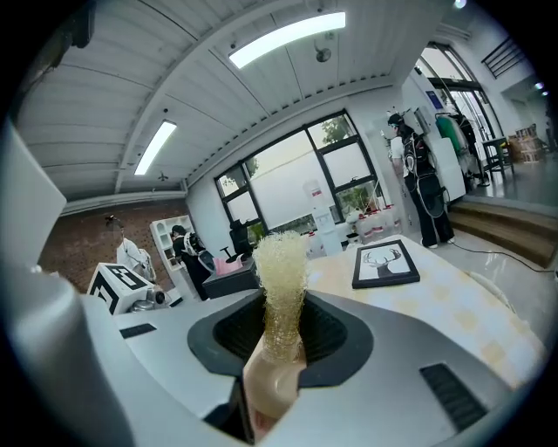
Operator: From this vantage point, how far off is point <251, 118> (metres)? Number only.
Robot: 2.08
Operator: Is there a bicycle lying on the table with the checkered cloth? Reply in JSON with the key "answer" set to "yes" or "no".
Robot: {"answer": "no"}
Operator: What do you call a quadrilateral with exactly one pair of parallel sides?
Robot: A trapezoid (or trapezium)
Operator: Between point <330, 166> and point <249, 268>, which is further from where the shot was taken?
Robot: point <330, 166>
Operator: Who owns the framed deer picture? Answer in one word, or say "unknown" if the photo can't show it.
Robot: Unknown
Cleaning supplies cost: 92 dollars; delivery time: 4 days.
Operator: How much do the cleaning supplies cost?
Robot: The cleaning supplies cost 92 dollars.
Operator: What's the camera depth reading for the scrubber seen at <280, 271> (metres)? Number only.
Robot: 0.09
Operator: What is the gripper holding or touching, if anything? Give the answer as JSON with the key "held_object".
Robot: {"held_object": "pale yellow mesh scrubber with a light pinkish handle"}
